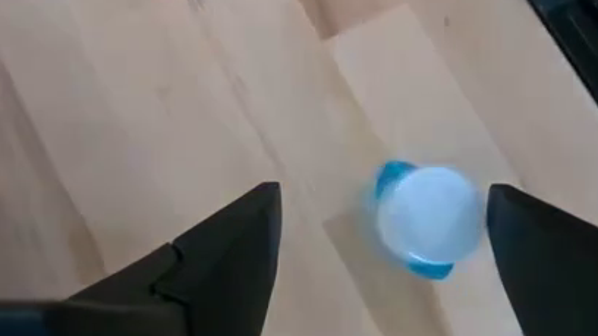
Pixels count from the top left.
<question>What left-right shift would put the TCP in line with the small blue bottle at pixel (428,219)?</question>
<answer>Right: 1.2 centimetres</answer>
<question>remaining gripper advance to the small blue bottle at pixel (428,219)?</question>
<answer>Roughly 0.9 centimetres</answer>
